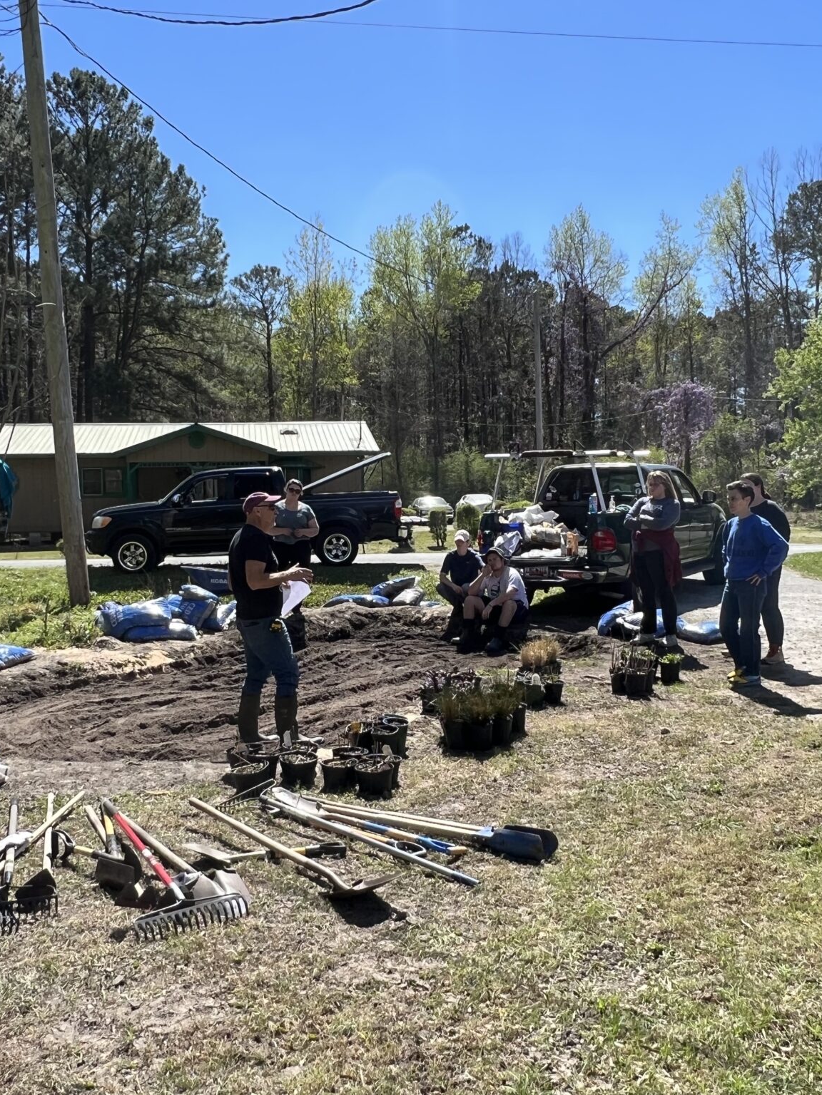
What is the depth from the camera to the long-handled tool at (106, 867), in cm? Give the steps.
Opposite edges: (51, 831), (139, 878)
Physical span across the view ≈ 44.0 cm
Span in pixels = √((139 - 51)² + (878 - 831)²) = 100 px
Focal length ≈ 1000 px
Depth = focal length · physical span / span in pixels = 1000 · 44.0 / 100 = 440.0 cm
